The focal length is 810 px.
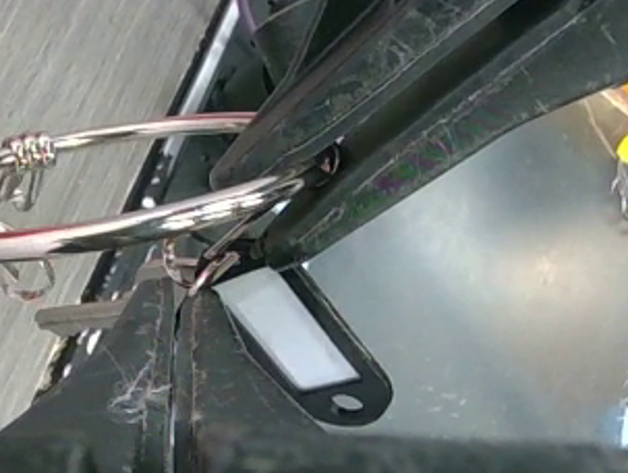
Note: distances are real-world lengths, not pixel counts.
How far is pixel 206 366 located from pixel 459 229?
581 millimetres

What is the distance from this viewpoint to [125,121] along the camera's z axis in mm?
508

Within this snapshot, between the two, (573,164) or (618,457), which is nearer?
(618,457)

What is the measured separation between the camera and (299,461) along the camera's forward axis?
0.035m

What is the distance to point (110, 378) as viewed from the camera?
0.094m

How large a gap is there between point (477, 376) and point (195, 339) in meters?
0.559

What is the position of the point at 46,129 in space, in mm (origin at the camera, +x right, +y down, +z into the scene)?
(-162, -65, 474)

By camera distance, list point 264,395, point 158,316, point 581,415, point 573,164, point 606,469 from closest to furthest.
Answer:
point 606,469
point 264,395
point 158,316
point 581,415
point 573,164

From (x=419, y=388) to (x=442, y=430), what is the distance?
3.5 centimetres

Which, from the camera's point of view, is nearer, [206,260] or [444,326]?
[206,260]

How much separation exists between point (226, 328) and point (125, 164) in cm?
40.3

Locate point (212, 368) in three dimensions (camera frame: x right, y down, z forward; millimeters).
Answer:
(-13, 16, 100)

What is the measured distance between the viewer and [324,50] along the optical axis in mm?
142

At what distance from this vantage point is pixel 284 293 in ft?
0.477

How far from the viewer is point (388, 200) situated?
126 millimetres

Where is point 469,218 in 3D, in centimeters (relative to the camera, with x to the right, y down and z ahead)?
(12.1, -1.5, 67.7)

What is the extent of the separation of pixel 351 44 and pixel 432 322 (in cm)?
51.6

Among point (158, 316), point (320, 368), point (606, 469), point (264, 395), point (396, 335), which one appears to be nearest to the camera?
point (606, 469)

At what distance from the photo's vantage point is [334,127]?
0.402 feet

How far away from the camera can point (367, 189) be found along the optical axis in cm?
12.4

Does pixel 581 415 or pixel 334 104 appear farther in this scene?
pixel 581 415

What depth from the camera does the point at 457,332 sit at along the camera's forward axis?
0.642 meters

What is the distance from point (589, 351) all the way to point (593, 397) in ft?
0.123
